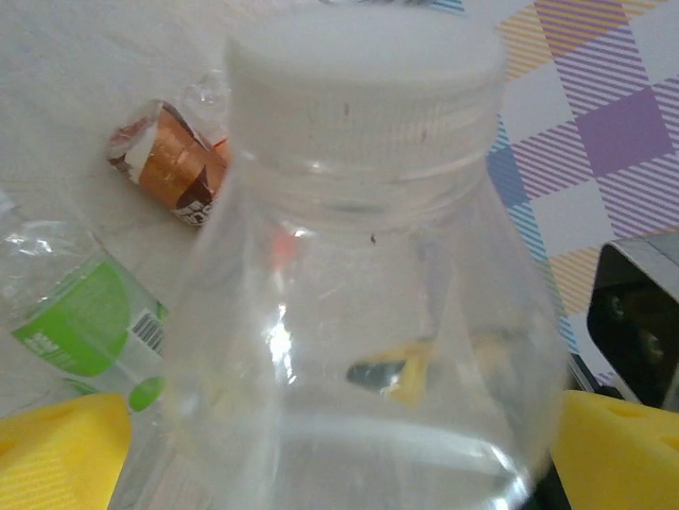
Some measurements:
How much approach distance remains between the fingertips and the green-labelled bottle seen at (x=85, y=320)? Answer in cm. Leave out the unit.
10.4
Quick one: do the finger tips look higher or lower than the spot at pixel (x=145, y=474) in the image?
higher
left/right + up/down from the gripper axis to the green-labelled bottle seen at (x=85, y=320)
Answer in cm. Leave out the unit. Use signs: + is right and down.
-12.5, 4.7
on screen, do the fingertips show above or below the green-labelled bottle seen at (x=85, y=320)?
below
